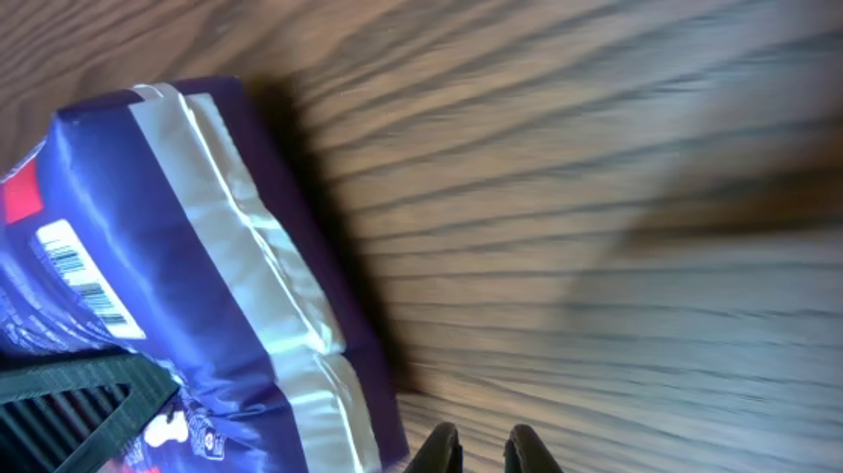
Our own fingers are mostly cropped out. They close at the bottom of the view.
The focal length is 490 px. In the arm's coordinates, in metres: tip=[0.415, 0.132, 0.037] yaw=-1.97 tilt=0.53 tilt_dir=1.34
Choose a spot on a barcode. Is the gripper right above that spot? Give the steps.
Barcode: pixel (72, 263)
Going straight down, the gripper lands at: (565, 333)
Gap right in the image ≈ -0.119 m
Gap up in the image ≈ 0.015 m
Image right, in the arm's axes = (cos(yaw), sin(yaw)) = (cos(-1.97), sin(-1.97)) = (-0.389, -0.921)
Image up, in the arm's axes = (-sin(yaw), cos(yaw)) = (0.921, -0.389)
Move = gap right · image right + gap up · image up = -0.119 · (-0.389, -0.921) + 0.015 · (0.921, -0.389) = (0.060, 0.104) m
Target = tip + move = (0.415, 0.132) + (0.060, 0.104) = (0.475, 0.236) m
Length of the move = √(0.060² + 0.104²) = 0.120 m
Lined up (within 0.02 m)? 0.120 ≥ 0.02, so no
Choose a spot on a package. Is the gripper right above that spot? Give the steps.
Package: pixel (167, 259)
Going straight down, the gripper lands at: (565, 333)
Gap right in the image ≈ -0.089 m
Gap up in the image ≈ 0.019 m
Image right, in the arm's axes = (cos(yaw), sin(yaw)) = (cos(-1.97), sin(-1.97)) = (-0.389, -0.921)
Image up, in the arm's axes = (-sin(yaw), cos(yaw)) = (0.921, -0.389)
Move = gap right · image right + gap up · image up = -0.089 · (-0.389, -0.921) + 0.019 · (0.921, -0.389) = (0.052, 0.075) m
Target = tip + move = (0.415, 0.132) + (0.052, 0.075) = (0.467, 0.207) m
Length of the move = √(0.052² + 0.075²) = 0.091 m
Lined up (within 0.02 m)? 0.091 ≥ 0.02, so no
